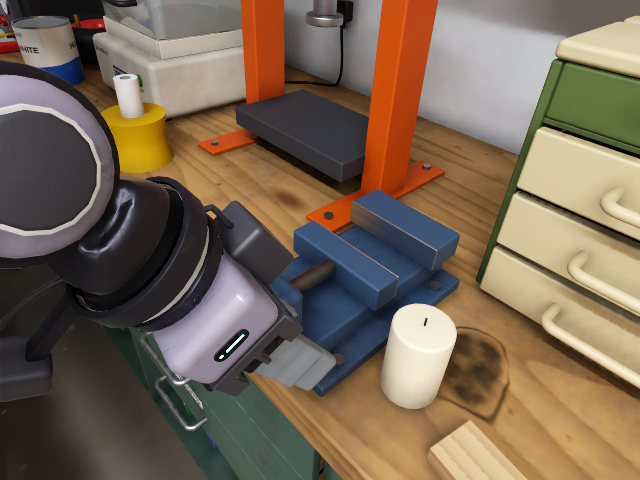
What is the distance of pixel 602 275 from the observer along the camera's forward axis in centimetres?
39.0

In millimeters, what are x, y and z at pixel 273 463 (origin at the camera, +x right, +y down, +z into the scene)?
(-58, 281, 557)

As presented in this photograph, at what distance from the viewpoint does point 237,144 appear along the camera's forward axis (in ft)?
2.48

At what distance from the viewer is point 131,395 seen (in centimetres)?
135.2

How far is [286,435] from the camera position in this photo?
47.9 cm

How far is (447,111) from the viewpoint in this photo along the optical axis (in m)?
0.86

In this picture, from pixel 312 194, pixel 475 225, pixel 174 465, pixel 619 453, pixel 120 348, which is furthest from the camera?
pixel 120 348

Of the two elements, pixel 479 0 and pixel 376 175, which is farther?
pixel 479 0

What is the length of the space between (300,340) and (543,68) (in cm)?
67.3

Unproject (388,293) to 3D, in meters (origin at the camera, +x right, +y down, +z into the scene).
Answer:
(0.064, 0.050, 0.415)

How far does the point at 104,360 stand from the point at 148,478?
17.57 inches

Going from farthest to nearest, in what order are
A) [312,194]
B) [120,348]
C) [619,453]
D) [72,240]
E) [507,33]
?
[120,348], [507,33], [312,194], [619,453], [72,240]

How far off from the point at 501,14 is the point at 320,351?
2.268 ft

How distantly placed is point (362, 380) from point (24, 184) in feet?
1.10

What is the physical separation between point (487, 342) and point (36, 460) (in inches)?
50.62

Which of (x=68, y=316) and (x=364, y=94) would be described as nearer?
(x=68, y=316)

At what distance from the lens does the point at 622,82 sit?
0.34m

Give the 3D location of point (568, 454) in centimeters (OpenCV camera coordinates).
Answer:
(20.1, 17.3, 35.7)

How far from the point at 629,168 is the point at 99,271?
0.37m

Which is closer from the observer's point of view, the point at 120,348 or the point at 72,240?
the point at 72,240

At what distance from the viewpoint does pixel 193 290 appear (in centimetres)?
18.9

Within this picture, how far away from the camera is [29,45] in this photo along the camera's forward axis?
2.910 ft

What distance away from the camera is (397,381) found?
1.207 feet
